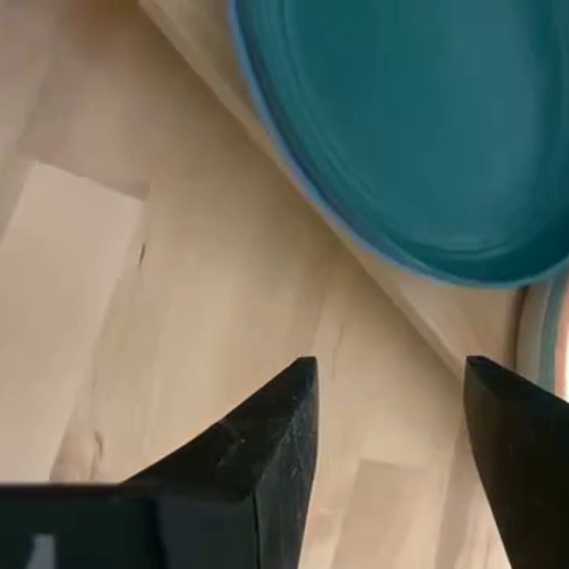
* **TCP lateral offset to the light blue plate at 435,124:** Right: 2 centimetres
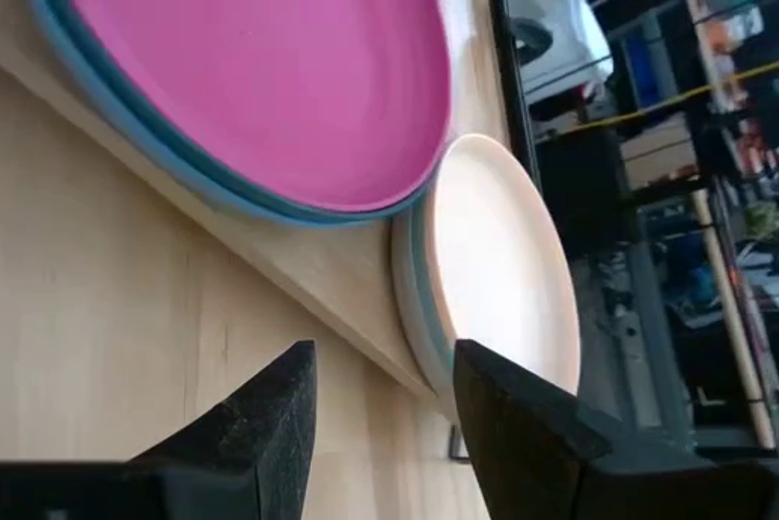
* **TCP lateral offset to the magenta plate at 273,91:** Left: 4 centimetres
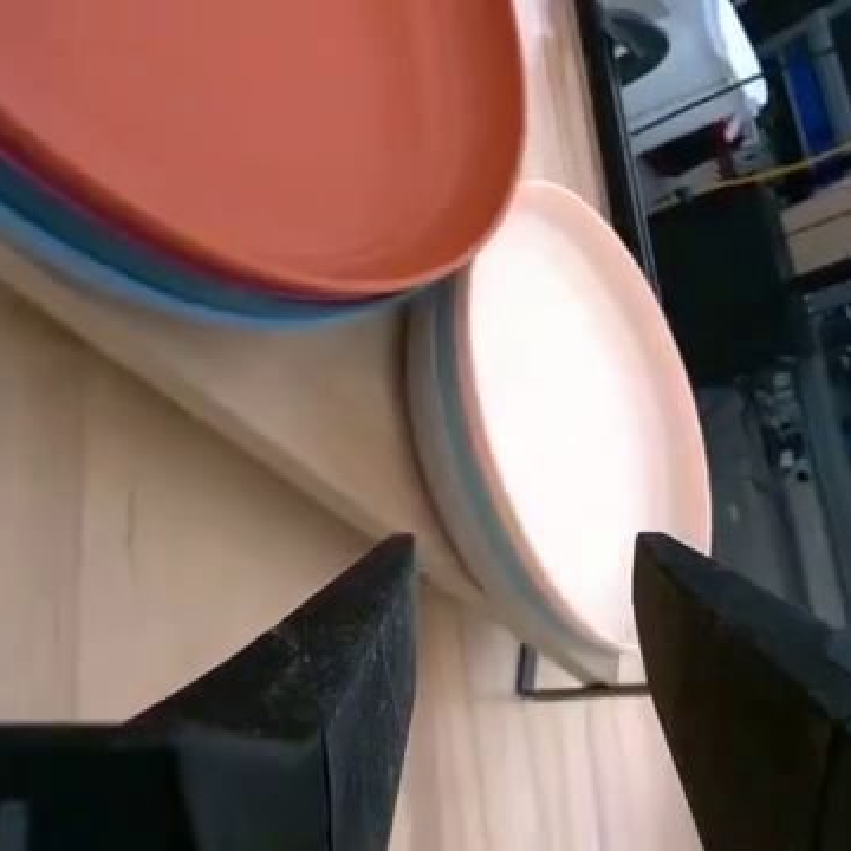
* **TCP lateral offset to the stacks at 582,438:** Right: 4 centimetres
